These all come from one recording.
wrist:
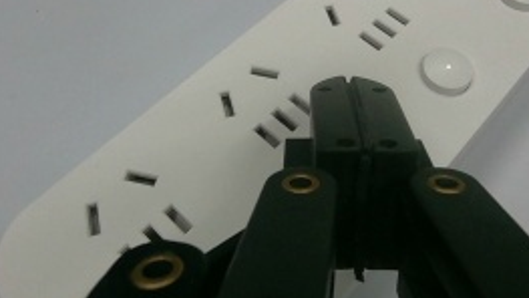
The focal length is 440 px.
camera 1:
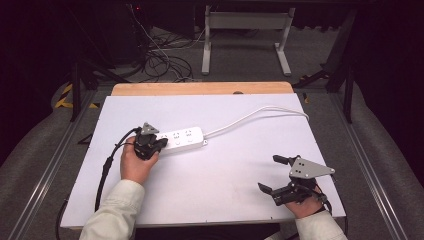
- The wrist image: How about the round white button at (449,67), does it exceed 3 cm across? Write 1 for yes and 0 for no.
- 0
